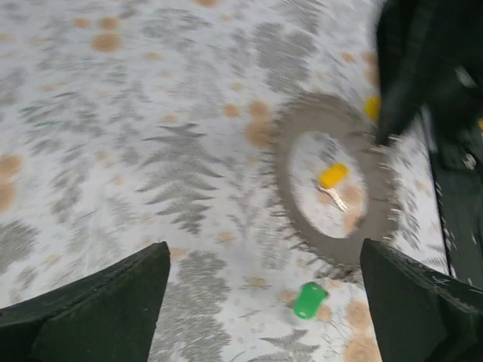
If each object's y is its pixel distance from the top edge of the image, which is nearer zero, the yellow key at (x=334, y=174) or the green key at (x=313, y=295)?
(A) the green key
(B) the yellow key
B

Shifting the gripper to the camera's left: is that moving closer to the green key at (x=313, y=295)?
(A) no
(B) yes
A

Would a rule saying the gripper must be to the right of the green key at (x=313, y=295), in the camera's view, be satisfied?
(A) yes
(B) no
B

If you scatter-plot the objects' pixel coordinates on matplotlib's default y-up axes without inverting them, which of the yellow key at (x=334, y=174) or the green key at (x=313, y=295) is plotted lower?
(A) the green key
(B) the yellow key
B

